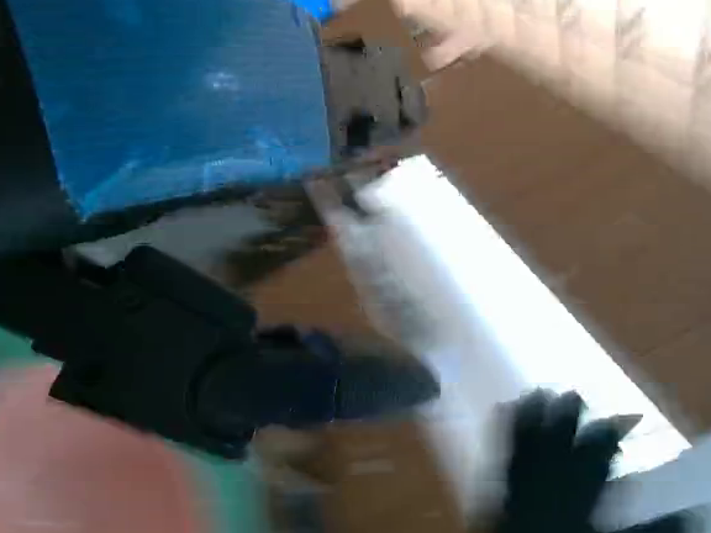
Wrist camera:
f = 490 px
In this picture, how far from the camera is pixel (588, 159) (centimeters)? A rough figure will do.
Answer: Approx. 218 cm.
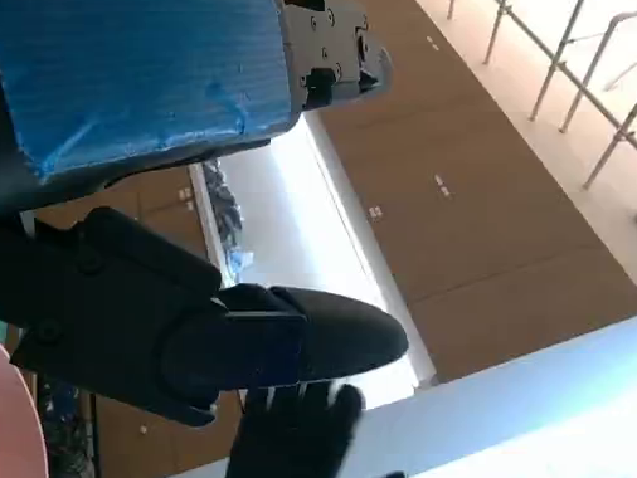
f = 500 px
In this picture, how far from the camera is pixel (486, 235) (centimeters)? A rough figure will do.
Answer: Approx. 192 cm.
